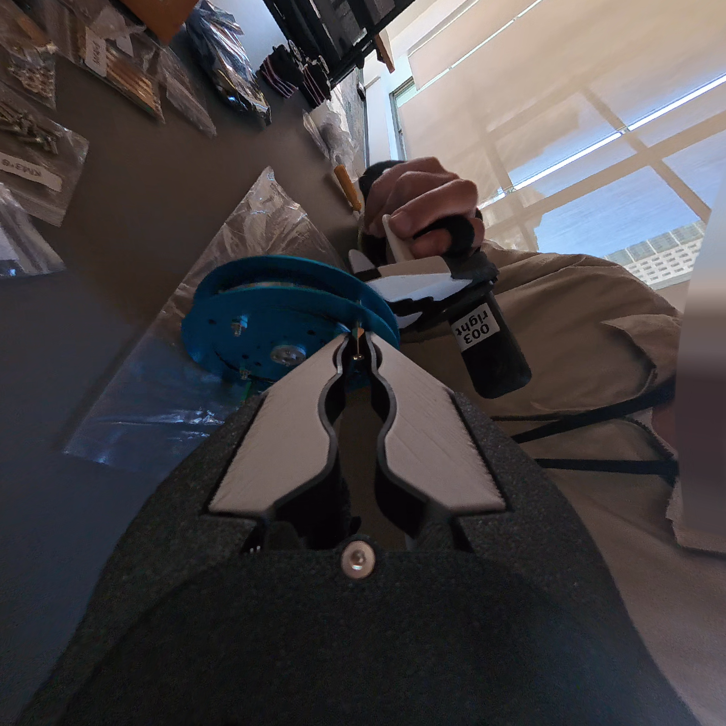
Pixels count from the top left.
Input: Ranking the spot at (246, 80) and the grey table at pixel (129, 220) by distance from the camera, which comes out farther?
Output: Depth comparison of the spot at (246, 80) and the grey table at pixel (129, 220): the farther is the spot at (246, 80).
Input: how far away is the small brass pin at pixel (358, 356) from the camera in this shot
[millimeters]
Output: The small brass pin at pixel (358, 356) is at a depth of 132mm.
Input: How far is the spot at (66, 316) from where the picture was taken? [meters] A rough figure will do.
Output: The z-distance from the camera to the spot at (66, 316) is 0.14m.
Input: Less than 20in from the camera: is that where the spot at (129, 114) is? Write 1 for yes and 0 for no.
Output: 1
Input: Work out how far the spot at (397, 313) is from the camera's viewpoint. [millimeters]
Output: The spot at (397, 313) sits 207mm from the camera.
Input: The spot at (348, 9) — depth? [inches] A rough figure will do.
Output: Measured from the camera, the spot at (348, 9) is 64in away.
